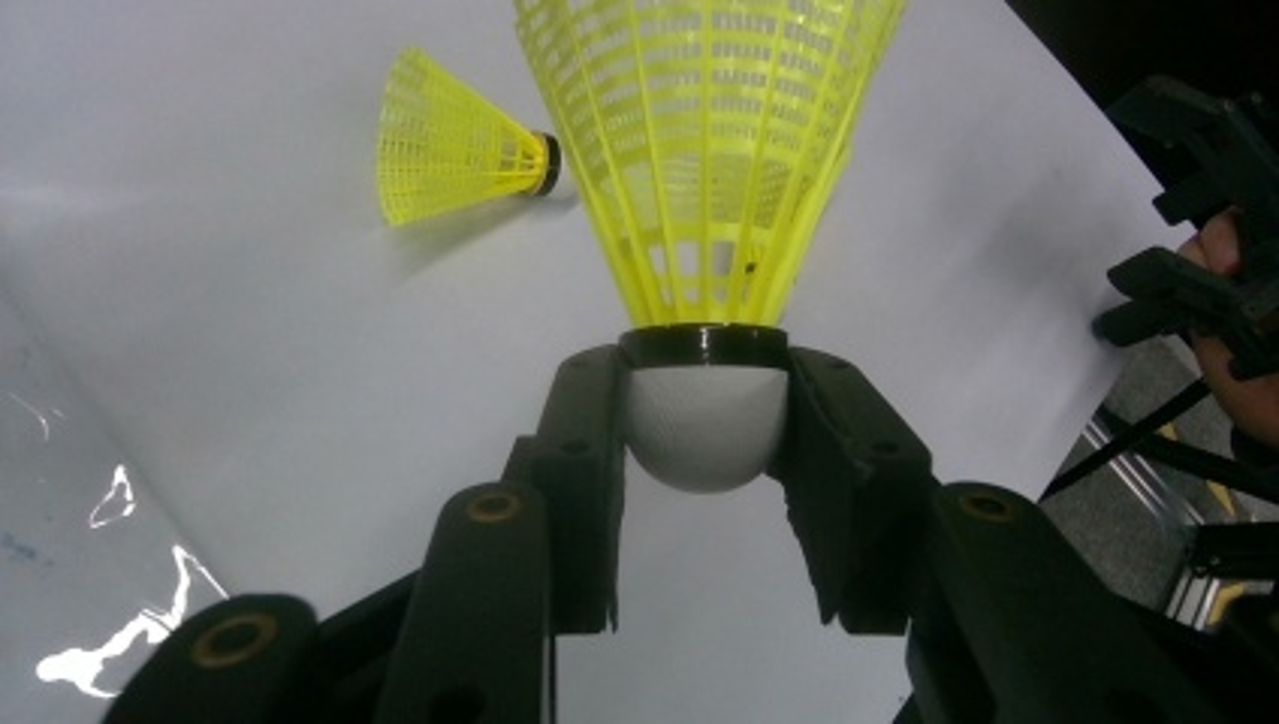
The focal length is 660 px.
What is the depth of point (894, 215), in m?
0.360
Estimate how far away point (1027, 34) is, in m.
0.451
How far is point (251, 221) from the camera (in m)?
0.245
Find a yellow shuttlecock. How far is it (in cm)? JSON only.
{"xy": [460, 158], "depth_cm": 23.4}
